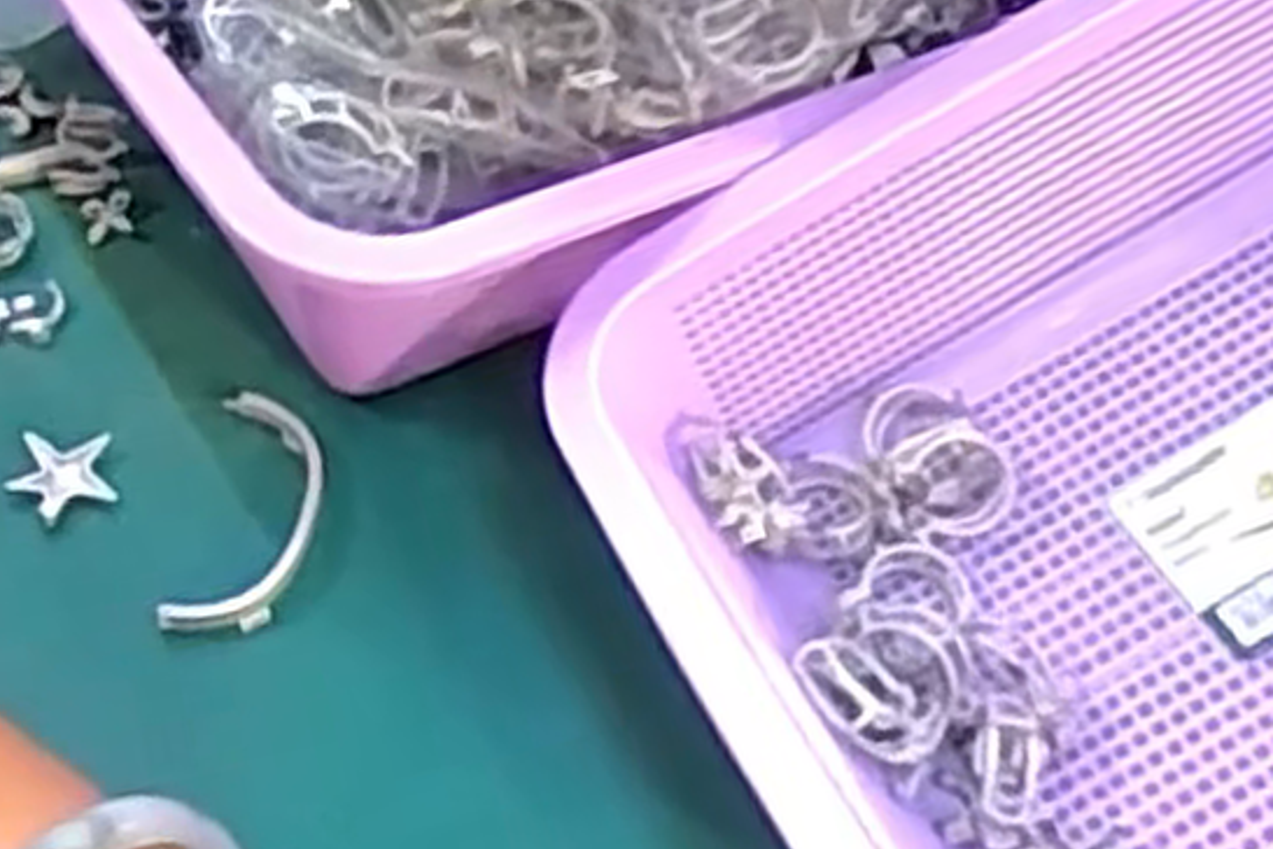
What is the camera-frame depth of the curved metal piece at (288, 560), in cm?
40.2
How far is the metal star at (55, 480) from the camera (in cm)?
41.0
